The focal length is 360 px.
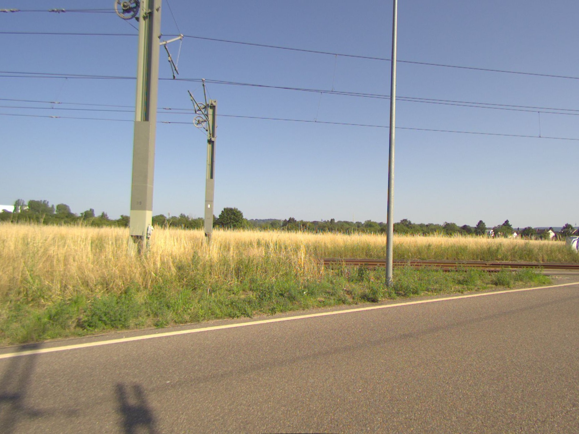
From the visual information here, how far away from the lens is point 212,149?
17576 mm

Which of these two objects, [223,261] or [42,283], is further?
[223,261]

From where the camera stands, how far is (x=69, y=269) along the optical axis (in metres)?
6.32

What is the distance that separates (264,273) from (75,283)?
342cm

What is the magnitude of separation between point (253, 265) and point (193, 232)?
12.5 metres

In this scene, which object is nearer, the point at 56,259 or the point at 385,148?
the point at 56,259

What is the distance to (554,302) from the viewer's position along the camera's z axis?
665 centimetres

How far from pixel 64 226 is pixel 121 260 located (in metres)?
13.4

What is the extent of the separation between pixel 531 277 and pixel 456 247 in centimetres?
823

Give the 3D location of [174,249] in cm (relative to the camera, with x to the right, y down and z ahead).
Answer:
(-263, 72, 828)

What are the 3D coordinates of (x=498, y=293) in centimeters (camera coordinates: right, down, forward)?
(449, 159, 748)

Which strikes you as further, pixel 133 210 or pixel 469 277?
pixel 469 277

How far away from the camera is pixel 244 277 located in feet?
23.0

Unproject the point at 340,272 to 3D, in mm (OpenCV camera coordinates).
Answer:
(1236, 1298, 8577)

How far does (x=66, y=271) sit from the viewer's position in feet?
20.5

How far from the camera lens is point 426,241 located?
56.9 feet

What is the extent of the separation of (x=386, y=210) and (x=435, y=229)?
40.4 feet

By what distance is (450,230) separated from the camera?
63.7 ft

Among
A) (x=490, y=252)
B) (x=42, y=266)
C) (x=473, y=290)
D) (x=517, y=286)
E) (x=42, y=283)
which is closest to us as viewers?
(x=42, y=283)

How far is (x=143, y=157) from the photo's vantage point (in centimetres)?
819

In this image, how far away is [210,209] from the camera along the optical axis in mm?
17331

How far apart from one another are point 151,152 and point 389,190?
5512mm

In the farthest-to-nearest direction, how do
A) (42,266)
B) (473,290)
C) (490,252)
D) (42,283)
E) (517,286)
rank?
1. (490,252)
2. (517,286)
3. (473,290)
4. (42,266)
5. (42,283)
